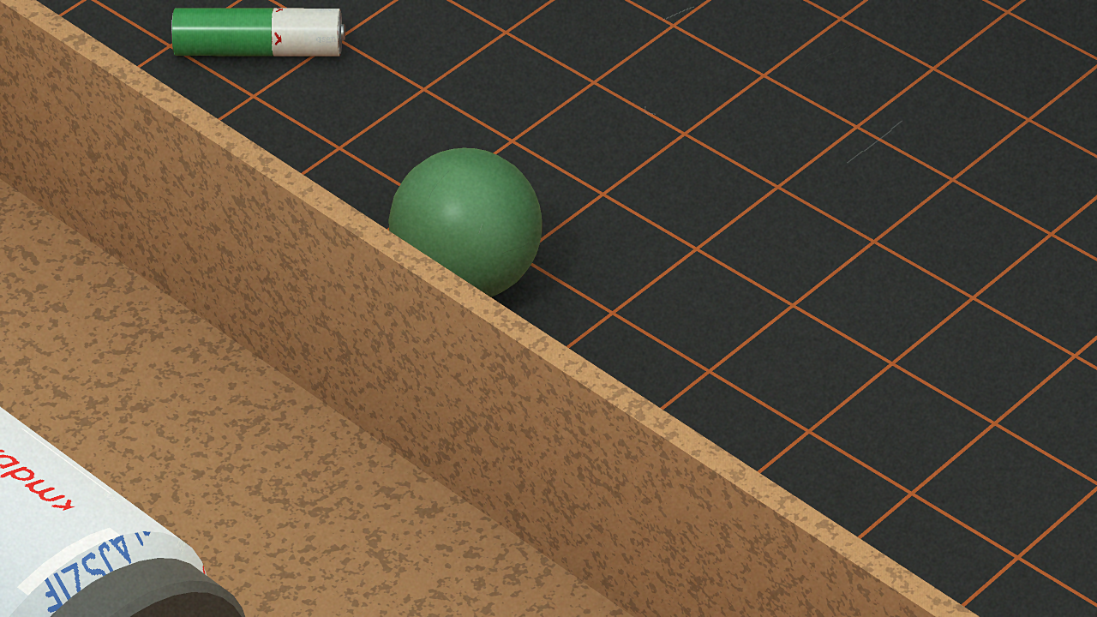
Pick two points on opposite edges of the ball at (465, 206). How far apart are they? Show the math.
Physical size ≈ 4.2 cm
Edges: (410, 171), (536, 253)
Size in the image = √((536 - 410)² + (253 - 171)²) = 150 px
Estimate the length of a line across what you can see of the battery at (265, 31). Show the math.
Physical size ≈ 5.2 cm
Edges: (171, 31), (344, 32)
Size in the image = √((344 - 171)² + (32 - 31)²) = 173 px
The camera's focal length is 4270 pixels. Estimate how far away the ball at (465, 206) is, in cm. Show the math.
Distance = focal length × physical size / size in the image = 4270 × 4.2 / 150 = 119.6 cm
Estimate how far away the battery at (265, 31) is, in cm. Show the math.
Distance = focal length × physical size / size in the image = 4270 × 5.2 / 173 = 128.3 cm
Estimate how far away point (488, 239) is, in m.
1.173
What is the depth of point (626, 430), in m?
1.063
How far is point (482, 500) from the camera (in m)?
1.132
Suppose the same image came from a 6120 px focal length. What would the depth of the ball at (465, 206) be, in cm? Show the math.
Distance = focal length × physical size / size in the image = 6120 × 4.2 / 150 = 171.4 cm
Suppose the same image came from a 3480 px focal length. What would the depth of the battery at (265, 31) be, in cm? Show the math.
Distance = focal length × physical size / size in the image = 3480 × 5.2 / 173 = 104.6 cm
